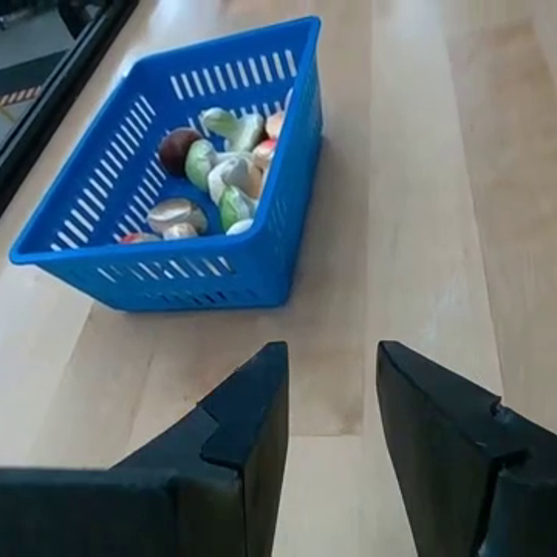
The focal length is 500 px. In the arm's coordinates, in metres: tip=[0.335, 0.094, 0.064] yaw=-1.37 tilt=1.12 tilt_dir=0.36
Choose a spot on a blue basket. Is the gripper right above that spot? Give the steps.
Blue basket: pixel (234, 71)
Going straight down, the gripper lands at: (393, 486)
Error right in the picture ≈ -0.048 m
Error up in the picture ≈ 0.211 m
Picture right, in the arm's axes = (cos(yaw), sin(yaw)) = (cos(-1.37), sin(-1.37)) = (0.199, -0.980)
Picture up, in the arm's axes = (-sin(yaw), cos(yaw)) = (0.980, 0.199)
Move = error right × picture right + error up × picture up = -0.048 × (0.199, -0.980) + 0.211 × (0.980, 0.199) = (0.197, 0.089) m
Target = tip + move = (0.335, 0.094) + (0.197, 0.089) = (0.532, 0.183) m
Length of the move = √(0.197² + 0.089²) = 0.216 m
Lined up (within 0.02 m)? 0.216 ≥ 0.02, so no
